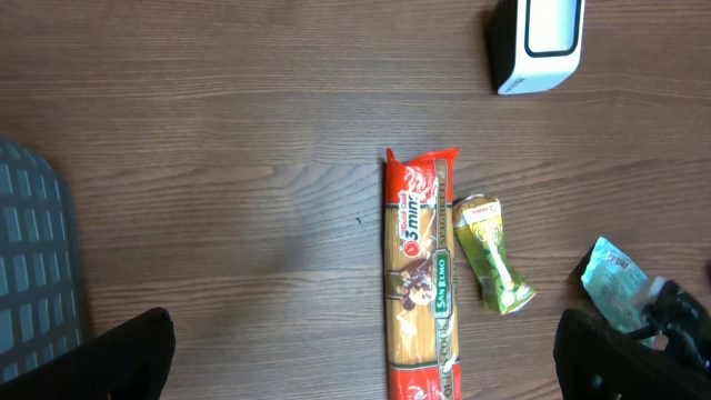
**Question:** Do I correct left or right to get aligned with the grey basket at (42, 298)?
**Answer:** The grey basket at (42, 298)? left.

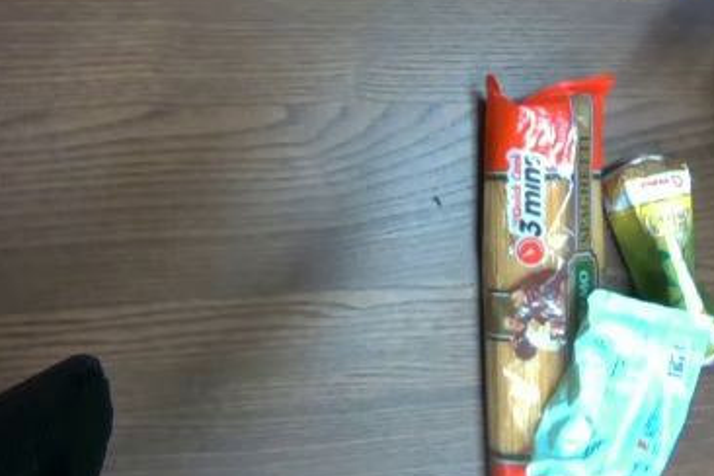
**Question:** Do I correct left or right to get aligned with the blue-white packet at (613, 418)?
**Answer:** The blue-white packet at (613, 418)? right.

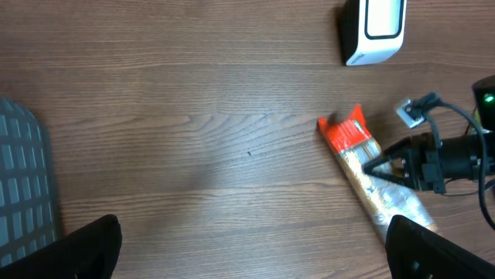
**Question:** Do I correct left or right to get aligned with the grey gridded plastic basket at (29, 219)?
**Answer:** The grey gridded plastic basket at (29, 219)? left.

